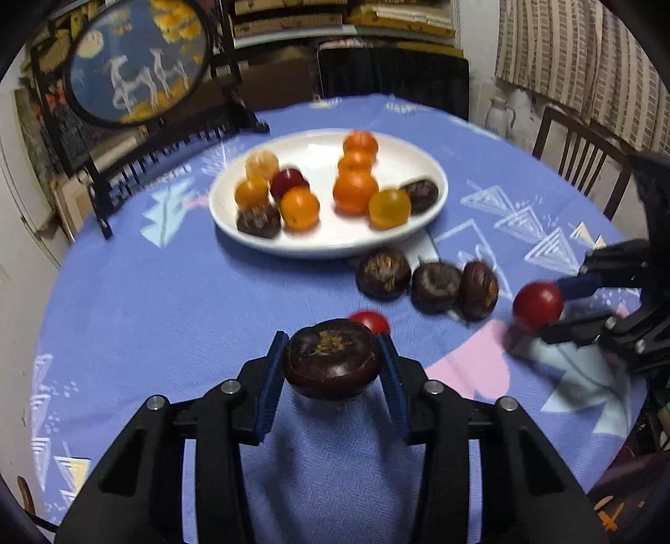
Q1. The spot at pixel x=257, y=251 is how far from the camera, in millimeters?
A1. Somewhere near 228 mm.

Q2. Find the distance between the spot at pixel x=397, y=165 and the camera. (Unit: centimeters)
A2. Roughly 30.1 cm from the viewpoint.

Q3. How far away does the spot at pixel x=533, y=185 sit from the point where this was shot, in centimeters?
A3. 28.5 cm or so.

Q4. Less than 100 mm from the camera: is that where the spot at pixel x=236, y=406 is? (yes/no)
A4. Yes.

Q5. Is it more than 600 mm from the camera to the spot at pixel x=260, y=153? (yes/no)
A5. No.

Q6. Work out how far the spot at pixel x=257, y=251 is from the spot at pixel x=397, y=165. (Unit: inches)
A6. Around 8.1 in, point to point.

